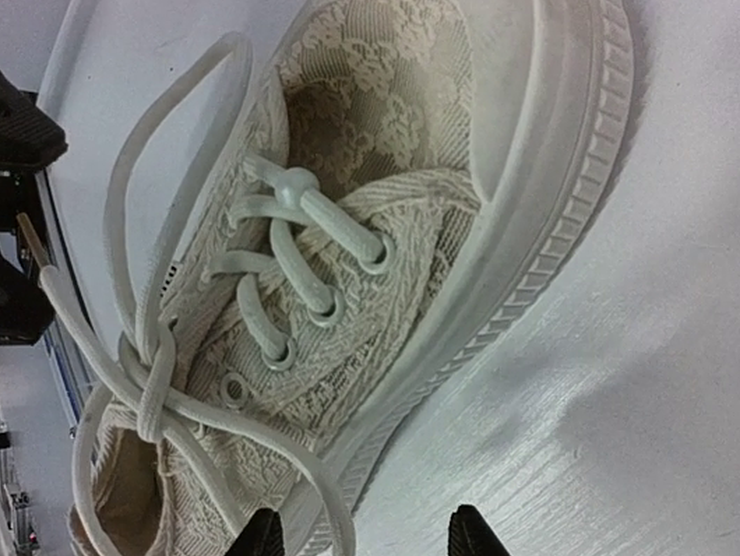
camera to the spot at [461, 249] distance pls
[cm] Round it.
The estimated depth of the spot at [461, 249] from the camera is 9 centimetres.
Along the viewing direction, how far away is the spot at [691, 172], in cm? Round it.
In camera coordinates, the spot at [691, 172] has a depth of 10 centimetres.
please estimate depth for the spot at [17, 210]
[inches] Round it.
Seen from the camera, the spot at [17, 210] lies at a depth of 16 inches.
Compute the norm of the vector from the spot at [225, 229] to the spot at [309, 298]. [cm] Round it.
Measured in 3D, the distance from the spot at [225, 229] to the spot at [309, 298] is 4 centimetres.
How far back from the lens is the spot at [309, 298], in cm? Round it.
The z-distance from the camera to the spot at [309, 298] is 10 centimetres.
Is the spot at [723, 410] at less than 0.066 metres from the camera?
no
